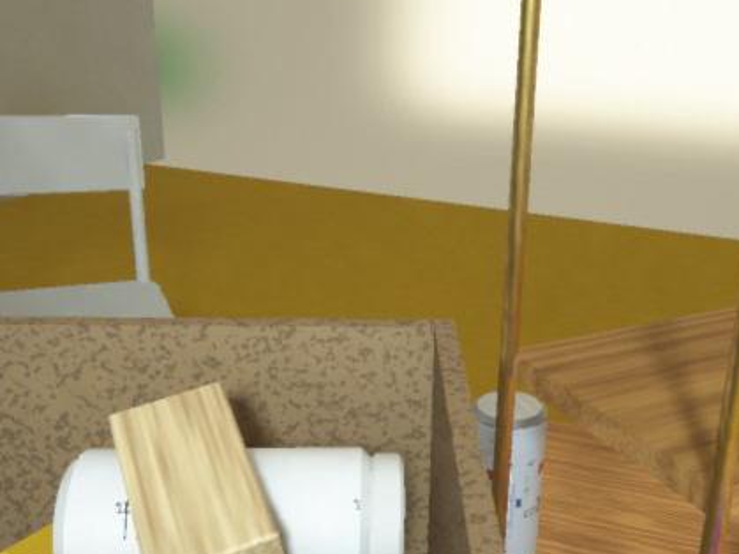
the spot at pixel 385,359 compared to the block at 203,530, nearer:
the block at 203,530
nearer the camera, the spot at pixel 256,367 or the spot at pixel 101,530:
the spot at pixel 101,530
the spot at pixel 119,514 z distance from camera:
42.5 centimetres
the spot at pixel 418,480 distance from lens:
57.2 centimetres
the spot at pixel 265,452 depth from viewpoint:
45.0 centimetres
